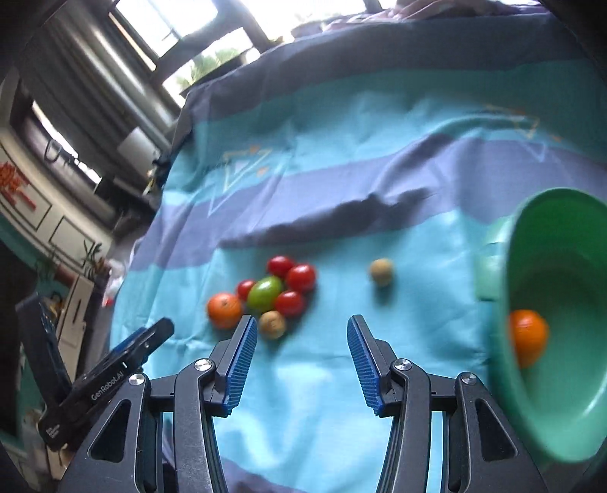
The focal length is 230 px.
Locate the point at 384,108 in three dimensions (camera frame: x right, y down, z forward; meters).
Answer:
(0.155, -0.290, 0.357)

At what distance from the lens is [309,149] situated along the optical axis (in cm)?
39.6

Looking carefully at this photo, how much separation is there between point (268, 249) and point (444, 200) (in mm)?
206

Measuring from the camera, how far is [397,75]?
0.343 metres

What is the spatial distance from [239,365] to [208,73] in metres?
1.444

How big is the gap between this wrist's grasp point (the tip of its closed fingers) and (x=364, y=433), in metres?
0.106

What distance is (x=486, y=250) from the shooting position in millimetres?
118

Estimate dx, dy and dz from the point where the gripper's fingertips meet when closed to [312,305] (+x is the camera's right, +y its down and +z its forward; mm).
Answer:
(9, 9, 106)

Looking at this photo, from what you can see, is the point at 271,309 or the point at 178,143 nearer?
the point at 271,309

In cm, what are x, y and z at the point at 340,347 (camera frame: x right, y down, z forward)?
(3.4, 7.8, 19.8)

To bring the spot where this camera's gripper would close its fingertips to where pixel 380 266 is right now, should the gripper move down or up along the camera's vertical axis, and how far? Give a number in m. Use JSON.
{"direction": "up", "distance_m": 0.032}

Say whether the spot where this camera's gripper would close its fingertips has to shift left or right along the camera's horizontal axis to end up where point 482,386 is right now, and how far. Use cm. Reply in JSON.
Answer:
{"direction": "right", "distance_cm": 6.3}

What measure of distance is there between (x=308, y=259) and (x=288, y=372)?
123mm

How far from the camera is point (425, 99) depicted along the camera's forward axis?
332 mm

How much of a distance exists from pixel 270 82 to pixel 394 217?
18.01 inches

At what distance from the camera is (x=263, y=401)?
189mm

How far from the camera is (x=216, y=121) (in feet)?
1.643

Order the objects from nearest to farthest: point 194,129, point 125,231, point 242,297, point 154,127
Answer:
point 242,297
point 194,129
point 154,127
point 125,231

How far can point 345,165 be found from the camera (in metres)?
0.333

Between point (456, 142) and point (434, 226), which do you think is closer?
point (434, 226)

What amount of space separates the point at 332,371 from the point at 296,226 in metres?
0.160

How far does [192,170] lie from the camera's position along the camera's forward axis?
51.7 cm

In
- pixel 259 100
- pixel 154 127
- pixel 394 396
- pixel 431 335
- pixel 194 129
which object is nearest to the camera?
pixel 394 396

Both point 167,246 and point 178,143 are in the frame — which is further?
point 178,143

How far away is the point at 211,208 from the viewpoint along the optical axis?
0.436 metres

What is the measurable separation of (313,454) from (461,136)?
425 mm

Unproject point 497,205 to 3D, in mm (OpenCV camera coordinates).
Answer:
(220, -62, 190)
